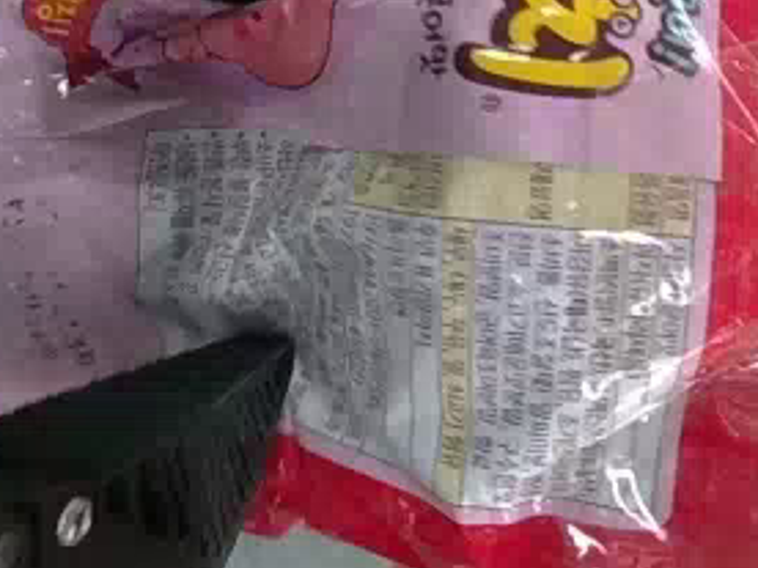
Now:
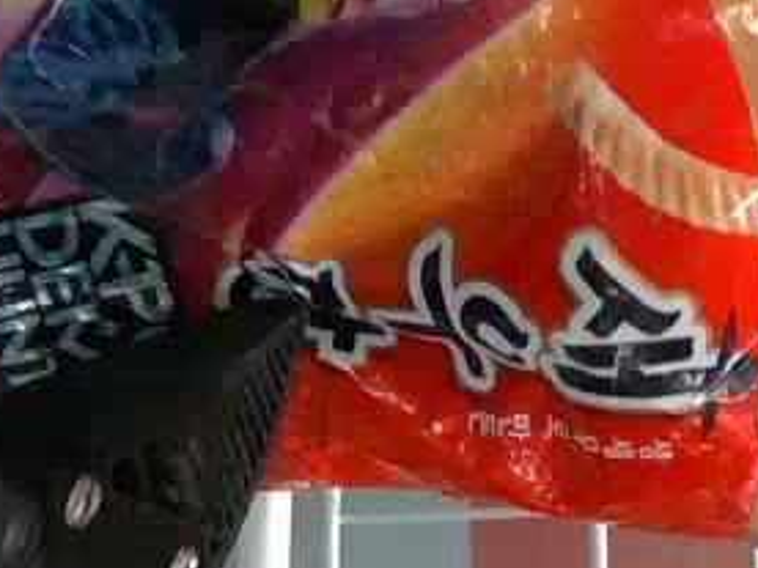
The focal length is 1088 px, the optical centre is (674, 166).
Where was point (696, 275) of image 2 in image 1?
moved
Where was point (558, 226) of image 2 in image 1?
moved
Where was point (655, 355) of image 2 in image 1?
moved
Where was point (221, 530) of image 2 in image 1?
on the gripper
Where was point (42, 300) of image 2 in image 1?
out of view
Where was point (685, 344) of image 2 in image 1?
moved
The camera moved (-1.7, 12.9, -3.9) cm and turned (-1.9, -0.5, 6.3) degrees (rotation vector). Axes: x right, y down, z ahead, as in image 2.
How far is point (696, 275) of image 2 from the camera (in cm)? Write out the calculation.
Match in image 1: it moved, so can't triangulate
Estimated depth ~ 15.6 cm
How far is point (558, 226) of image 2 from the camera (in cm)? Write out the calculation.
Match in image 1: it moved, so can't triangulate
Estimated depth ~ 15.5 cm
